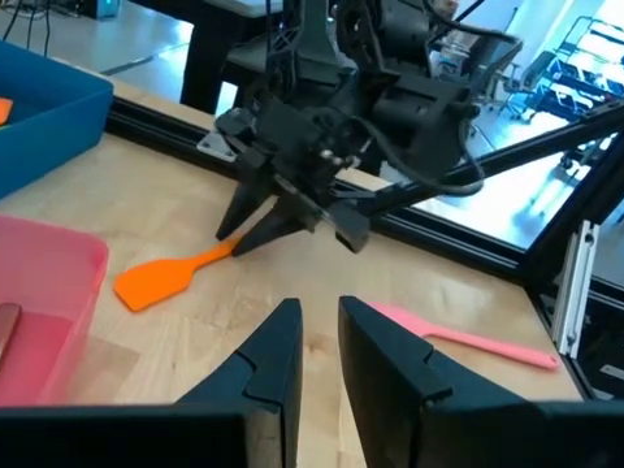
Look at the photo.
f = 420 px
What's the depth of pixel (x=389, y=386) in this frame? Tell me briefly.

Pixel (x=389, y=386) sits about 71mm away.

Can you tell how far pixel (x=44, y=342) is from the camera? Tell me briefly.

247mm, roughly.

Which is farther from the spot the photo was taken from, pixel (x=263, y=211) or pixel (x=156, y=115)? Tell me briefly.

Probably pixel (x=156, y=115).

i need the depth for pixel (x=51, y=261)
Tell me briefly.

Close to 247mm.

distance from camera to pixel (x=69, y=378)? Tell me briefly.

I'd say 233mm.

